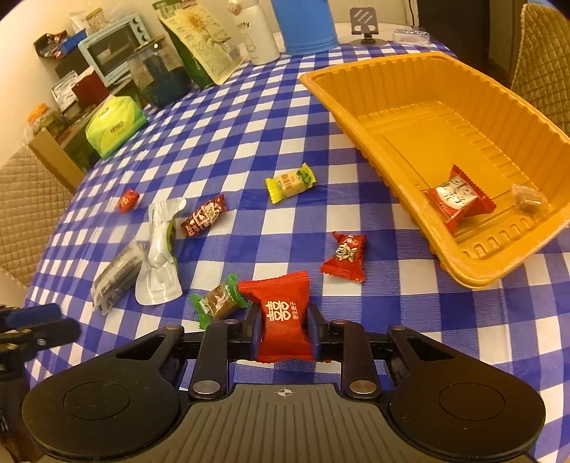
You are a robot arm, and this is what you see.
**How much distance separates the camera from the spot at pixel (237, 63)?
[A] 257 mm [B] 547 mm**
[B]

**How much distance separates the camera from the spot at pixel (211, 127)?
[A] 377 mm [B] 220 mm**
[A]

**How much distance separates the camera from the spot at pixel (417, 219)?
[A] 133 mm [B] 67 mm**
[A]

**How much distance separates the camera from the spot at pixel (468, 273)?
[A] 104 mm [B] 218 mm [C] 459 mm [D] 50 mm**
[A]

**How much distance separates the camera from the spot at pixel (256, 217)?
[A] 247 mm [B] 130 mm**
[A]

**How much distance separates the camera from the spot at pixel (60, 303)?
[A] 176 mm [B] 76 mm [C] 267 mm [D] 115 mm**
[C]

